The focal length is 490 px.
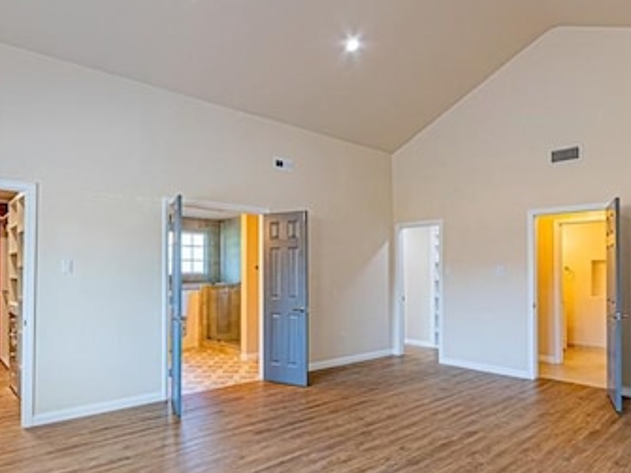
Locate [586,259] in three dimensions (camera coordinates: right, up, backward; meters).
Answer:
(4.85, -0.46, -8.85)

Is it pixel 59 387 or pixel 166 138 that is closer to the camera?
pixel 59 387

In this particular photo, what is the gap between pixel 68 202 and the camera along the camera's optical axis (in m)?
4.60

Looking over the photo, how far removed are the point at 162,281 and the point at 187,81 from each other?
2.13 meters

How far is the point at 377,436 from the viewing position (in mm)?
4056

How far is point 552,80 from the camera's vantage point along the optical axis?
634 cm

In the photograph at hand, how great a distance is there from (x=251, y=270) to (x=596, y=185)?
15.9 ft

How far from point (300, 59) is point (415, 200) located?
3224mm

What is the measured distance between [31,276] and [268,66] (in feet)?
10.5

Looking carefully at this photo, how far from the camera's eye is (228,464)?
3.41m

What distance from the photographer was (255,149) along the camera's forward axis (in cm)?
623

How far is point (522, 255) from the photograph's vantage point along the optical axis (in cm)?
651

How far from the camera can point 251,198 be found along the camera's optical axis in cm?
615

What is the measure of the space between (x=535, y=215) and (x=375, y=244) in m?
2.38

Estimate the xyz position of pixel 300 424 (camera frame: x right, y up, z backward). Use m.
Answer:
(-0.15, -1.76, -4.33)

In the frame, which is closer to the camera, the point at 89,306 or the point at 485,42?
the point at 89,306

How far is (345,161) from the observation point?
293 inches

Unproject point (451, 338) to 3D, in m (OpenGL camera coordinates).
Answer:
(2.00, -1.55, -7.15)

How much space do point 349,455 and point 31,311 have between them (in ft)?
10.2

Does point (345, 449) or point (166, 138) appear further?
point (166, 138)

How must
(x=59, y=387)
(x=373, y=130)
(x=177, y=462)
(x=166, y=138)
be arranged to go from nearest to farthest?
(x=177, y=462) < (x=59, y=387) < (x=166, y=138) < (x=373, y=130)

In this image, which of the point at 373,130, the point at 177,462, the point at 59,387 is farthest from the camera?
the point at 373,130

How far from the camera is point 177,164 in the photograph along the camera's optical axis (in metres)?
5.41
